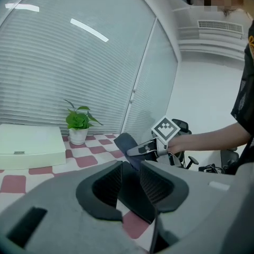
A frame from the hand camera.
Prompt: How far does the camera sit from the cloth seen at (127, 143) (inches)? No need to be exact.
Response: 12 inches

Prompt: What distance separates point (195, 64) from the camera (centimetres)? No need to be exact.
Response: 116 centimetres

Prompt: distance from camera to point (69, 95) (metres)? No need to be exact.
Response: 0.40 metres

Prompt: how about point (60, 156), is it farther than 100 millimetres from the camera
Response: yes

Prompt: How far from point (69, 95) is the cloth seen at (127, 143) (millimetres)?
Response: 439 millimetres

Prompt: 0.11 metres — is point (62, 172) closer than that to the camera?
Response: no

